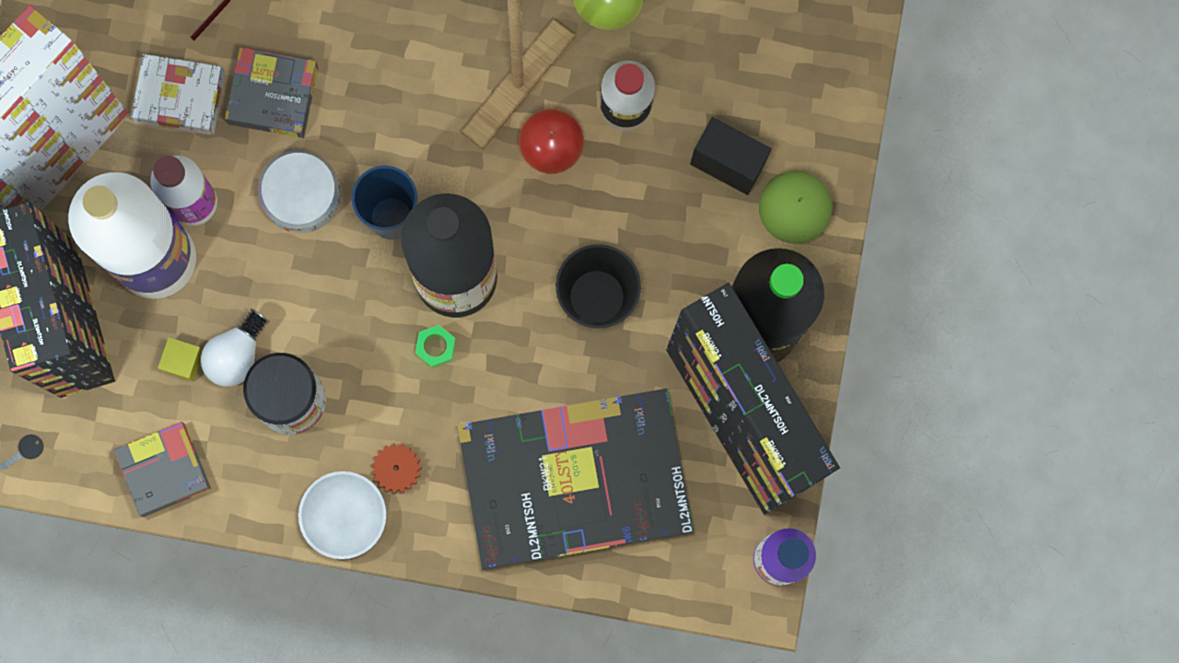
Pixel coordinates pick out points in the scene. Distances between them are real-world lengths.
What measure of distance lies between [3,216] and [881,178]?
1.435 metres

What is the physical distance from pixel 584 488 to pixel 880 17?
1.994ft

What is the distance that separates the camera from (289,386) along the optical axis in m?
2.338

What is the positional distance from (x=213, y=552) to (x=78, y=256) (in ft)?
2.730

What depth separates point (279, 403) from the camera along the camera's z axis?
2335mm

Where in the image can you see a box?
[162, 469]

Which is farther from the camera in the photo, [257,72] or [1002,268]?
[1002,268]

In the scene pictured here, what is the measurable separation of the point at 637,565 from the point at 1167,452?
3.625ft

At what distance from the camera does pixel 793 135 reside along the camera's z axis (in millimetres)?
2495

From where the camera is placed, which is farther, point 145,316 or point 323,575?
point 323,575

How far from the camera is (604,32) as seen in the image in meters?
2.508

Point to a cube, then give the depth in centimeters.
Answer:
(180, 359), 241.6 centimeters

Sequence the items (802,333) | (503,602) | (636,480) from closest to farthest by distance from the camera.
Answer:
(802,333) → (636,480) → (503,602)

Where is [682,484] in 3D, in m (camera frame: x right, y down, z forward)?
(0.098, 0.160, 2.414)

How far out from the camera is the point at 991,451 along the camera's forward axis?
322.6 cm

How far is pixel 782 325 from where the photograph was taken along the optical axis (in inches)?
87.12

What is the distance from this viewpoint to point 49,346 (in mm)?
2217

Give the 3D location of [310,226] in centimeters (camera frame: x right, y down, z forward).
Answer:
(-29.4, -11.1, 244.1)

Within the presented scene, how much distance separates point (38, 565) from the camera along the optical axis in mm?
3182
